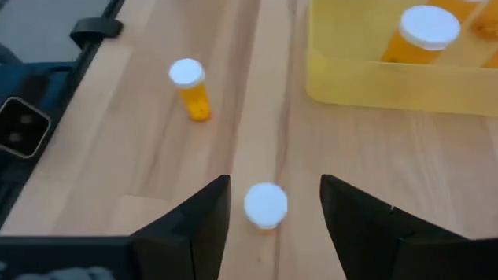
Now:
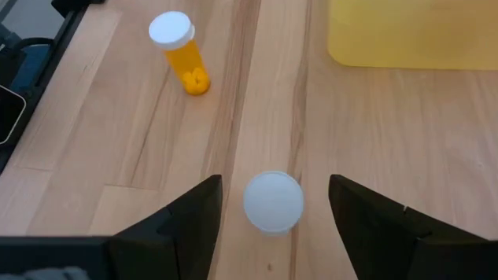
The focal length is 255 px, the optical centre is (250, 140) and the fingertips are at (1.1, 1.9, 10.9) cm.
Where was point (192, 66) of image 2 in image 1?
[197, 99]
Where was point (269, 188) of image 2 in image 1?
[262, 195]
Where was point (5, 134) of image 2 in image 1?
[32, 149]
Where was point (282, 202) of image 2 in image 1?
[272, 203]
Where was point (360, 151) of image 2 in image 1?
[330, 167]
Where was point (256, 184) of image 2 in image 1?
[251, 192]
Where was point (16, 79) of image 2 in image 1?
[42, 101]
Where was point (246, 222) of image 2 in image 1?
[244, 224]
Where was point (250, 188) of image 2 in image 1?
[247, 196]
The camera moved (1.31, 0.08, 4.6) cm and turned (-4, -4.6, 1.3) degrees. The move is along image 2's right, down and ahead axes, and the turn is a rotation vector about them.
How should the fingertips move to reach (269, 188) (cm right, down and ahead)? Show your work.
In image 1: (262, 195)
Lens distortion: small, but there's too little parallax to triangulate reliably
Depth ≈ 10.9 cm
Right of the camera = (x − centre x) × depth / focal length = (269 − 250) × 10.9 / 255 = 0.8 cm
Down from the camera = (y − centre y) × depth / focal length = (188 − 140) × 10.9 / 255 = 2.1 cm
Offset = (right, down, depth) − fingertips = (0.8, 2.1, 10.9) − (1.1, 1.9, 10.9) = (-0.3, 0.2, 0.0) cm
Between the fingers? yes
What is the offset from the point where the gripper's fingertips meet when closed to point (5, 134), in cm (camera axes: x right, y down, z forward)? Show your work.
In image 1: (32, 149)
Lens distortion: small
Corrected for the turn = (32, 149) rotated by (4, 4.6, -1.3) degrees = (65, 136)
Shift in x = 65 − 5 = 60 px
Pixels from centre = 65 − 250 = -185 px
Depth = (focal length × move right − pixels from centre × move ahead) / shift = (255 × 1.31 − (-185) × 4.6) / 60 = (334.05 − (-851)) / 60 = 1185.05 / 60 = 19.8 cm
Right of the camera ≈ -19.2 cm
Down from the camera ≈ -0.4 cm
Offset = (right, down, depth) − fingertips = (-19.2, -0.4, 19.8) − (1.1, 1.9, 10.9) = (-20.3, -2.3, 8.9) cm
Between the fingers? no
